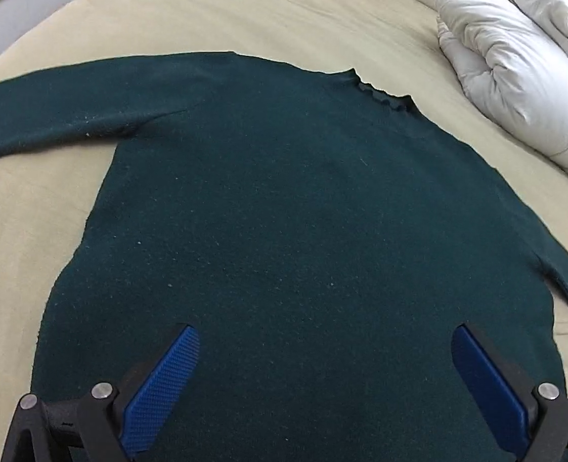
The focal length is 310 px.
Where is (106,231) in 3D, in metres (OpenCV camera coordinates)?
(-0.108, 0.000, 0.167)

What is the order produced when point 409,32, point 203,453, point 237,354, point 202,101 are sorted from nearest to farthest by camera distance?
point 203,453, point 237,354, point 202,101, point 409,32

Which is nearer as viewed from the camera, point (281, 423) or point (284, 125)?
point (281, 423)

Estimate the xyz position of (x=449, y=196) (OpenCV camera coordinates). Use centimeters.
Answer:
(17.2, -3.7, 29.0)

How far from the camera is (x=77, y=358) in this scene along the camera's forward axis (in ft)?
0.402

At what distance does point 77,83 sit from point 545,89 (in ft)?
2.360

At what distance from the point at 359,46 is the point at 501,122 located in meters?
0.329

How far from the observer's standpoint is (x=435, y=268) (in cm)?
22.5

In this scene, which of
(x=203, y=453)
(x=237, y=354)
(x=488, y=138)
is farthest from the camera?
(x=488, y=138)

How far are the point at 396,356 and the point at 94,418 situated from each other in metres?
0.164

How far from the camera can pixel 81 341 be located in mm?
127

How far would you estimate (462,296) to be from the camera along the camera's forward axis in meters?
0.216

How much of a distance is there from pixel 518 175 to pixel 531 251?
19.6 cm

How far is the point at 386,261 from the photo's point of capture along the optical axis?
214 millimetres

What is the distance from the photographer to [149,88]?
0.238 meters

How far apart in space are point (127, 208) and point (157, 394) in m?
0.132

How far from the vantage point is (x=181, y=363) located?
0.096 meters

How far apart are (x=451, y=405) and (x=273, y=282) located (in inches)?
5.51

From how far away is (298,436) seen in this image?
5.27 inches

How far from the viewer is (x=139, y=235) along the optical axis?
0.171 m

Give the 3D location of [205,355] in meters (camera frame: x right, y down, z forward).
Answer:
(-0.041, 0.062, 0.145)

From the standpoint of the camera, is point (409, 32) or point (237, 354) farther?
point (409, 32)

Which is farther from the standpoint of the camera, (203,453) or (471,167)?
(471,167)
